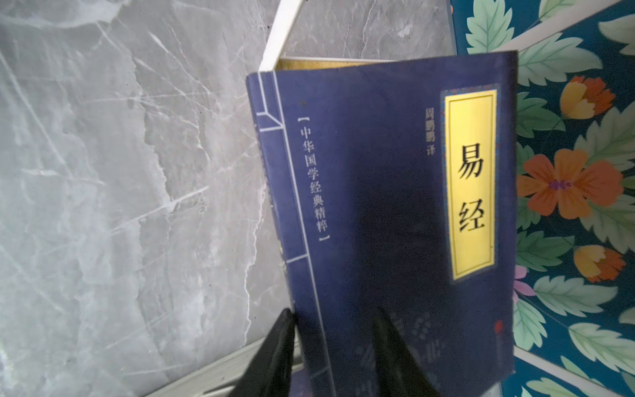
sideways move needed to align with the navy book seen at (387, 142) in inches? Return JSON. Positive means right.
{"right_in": 1.1}
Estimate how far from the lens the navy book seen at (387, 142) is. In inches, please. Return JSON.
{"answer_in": 4.0}
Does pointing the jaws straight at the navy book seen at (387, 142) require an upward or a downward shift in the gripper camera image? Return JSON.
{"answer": "up"}
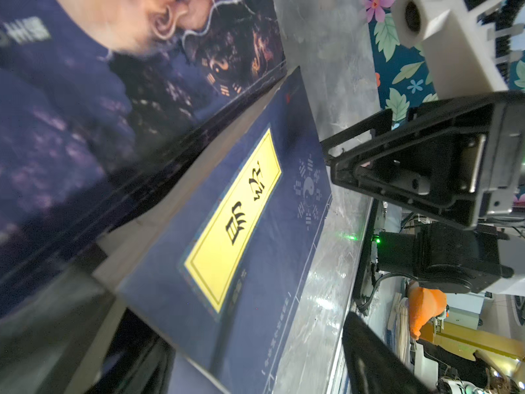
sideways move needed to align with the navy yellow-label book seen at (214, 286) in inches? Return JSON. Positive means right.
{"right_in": -0.7}
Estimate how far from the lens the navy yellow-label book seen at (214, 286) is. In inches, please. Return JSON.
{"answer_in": 3.5}
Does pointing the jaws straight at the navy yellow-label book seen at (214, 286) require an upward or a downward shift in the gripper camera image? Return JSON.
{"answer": "up"}
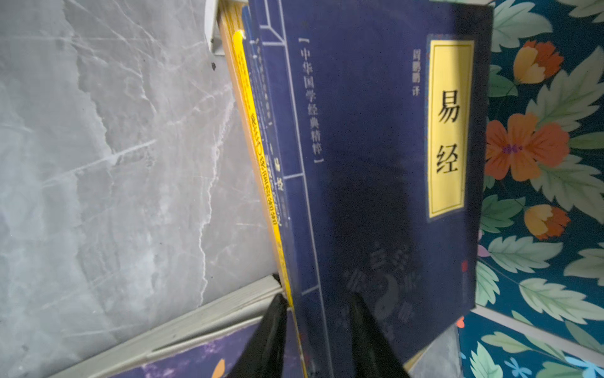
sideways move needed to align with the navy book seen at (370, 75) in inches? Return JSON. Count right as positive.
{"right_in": 1.1}
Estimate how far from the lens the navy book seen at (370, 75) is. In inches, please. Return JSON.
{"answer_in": 3.9}
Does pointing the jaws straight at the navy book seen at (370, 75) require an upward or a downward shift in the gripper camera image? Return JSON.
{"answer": "up"}
